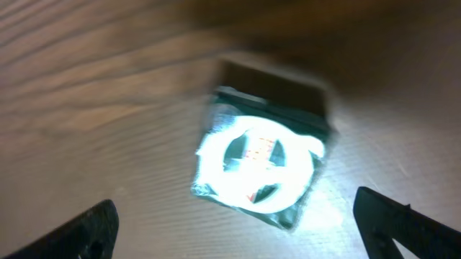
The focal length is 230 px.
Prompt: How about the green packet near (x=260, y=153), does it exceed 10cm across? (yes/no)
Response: No.

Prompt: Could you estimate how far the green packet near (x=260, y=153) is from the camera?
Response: Looks like 12.0cm.

